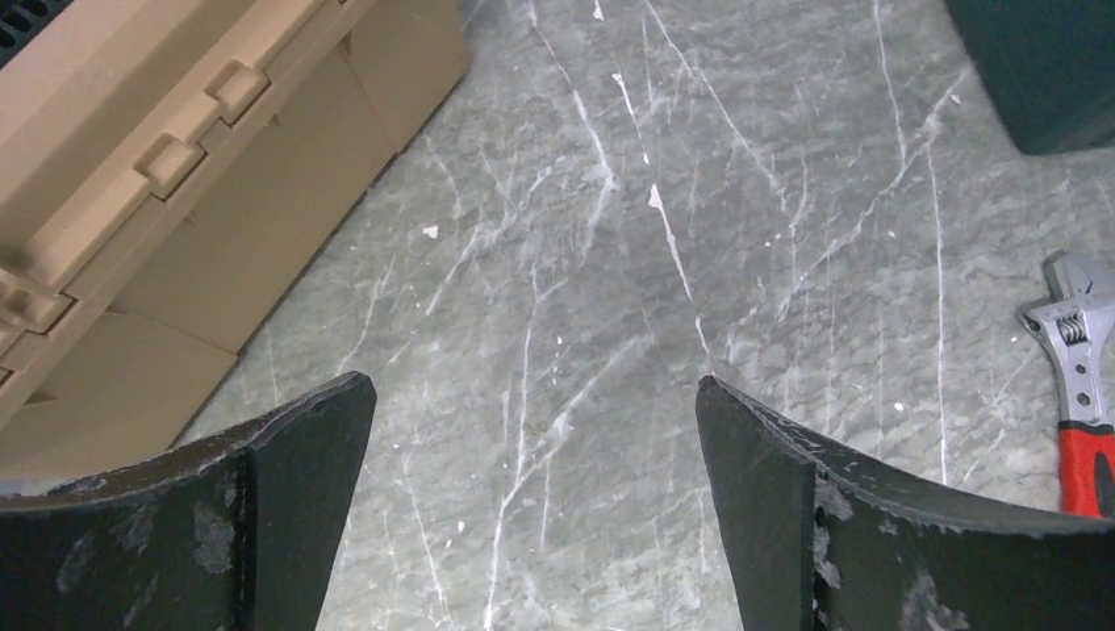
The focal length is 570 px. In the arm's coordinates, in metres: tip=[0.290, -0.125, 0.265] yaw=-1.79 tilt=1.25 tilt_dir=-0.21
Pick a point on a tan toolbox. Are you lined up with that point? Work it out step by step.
Tan toolbox: pixel (211, 117)
Where the gripper would land if it went straight down: (559, 476)
Gap right in the image ≈ -0.164 m
Gap up in the image ≈ 0.149 m
Image right, in the arm's axes = (cos(yaw), sin(yaw)) = (cos(-1.79), sin(-1.79)) = (-0.217, -0.976)
Image up, in the arm's axes = (-sin(yaw), cos(yaw)) = (0.976, -0.217)
Move = gap right × image right + gap up × image up = -0.164 × (-0.217, -0.976) + 0.149 × (0.976, -0.217) = (0.181, 0.128) m
Target = tip + move = (0.290, -0.125) + (0.181, 0.128) = (0.471, 0.003) m
Distance to move = √(0.181² + 0.128²) = 0.222 m
Lined up (within 0.02 m)? 0.222 ≥ 0.02, so no
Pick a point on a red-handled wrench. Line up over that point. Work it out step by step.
Red-handled wrench: pixel (1070, 322)
Where the gripper would land if it went straight down: (559, 476)
Gap right in the image ≈ 0.348 m
Gap up in the image ≈ 0.102 m
Image right, in the arm's axes = (cos(yaw), sin(yaw)) = (cos(-1.79), sin(-1.79)) = (-0.217, -0.976)
Image up, in the arm's axes = (-sin(yaw), cos(yaw)) = (0.976, -0.217)
Move = gap right × image right + gap up × image up = 0.348 × (-0.217, -0.976) + 0.102 × (0.976, -0.217) = (0.024, -0.362) m
Target = tip + move = (0.290, -0.125) + (0.024, -0.362) = (0.314, -0.487) m
Distance to move = √(0.024² + (-0.362)²) = 0.363 m
Lined up to begin with (within 0.02 m)? 0.363 ≥ 0.02, so no
